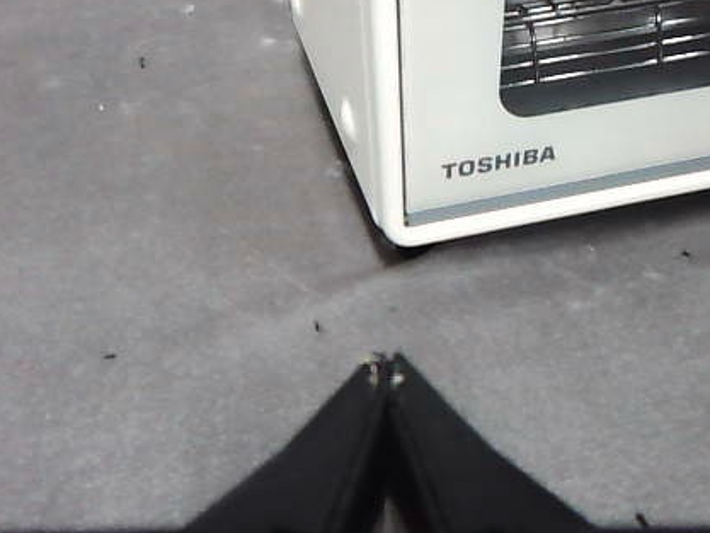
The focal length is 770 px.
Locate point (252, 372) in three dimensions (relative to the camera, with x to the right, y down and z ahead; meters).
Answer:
(-0.034, 0.036, 0.265)

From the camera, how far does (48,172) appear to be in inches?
14.51

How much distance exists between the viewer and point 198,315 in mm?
288

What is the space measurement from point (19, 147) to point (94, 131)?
0.036 m

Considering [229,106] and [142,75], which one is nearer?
[229,106]

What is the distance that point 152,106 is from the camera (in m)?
0.414

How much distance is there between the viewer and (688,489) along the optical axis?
0.220m

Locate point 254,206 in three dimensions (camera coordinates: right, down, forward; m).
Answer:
(-0.044, -0.026, 0.338)

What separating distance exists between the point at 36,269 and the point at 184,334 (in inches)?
3.04

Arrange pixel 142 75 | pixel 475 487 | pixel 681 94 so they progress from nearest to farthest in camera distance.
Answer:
pixel 475 487, pixel 681 94, pixel 142 75

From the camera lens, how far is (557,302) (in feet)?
0.921

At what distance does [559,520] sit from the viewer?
8.1cm

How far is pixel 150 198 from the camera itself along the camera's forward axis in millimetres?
348

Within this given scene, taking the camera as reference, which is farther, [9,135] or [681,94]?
[9,135]

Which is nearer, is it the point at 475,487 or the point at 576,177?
the point at 475,487

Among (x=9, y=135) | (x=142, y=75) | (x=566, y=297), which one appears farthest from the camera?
(x=142, y=75)

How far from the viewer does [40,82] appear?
1.457 feet

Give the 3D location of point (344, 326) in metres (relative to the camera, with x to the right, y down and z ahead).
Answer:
(-0.004, 0.021, 0.279)

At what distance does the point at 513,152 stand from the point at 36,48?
0.347 meters

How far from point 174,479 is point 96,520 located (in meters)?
0.023

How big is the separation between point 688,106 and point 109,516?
0.228 metres

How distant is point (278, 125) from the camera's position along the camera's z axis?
1.284 ft

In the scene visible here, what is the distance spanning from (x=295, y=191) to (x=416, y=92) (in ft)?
0.390
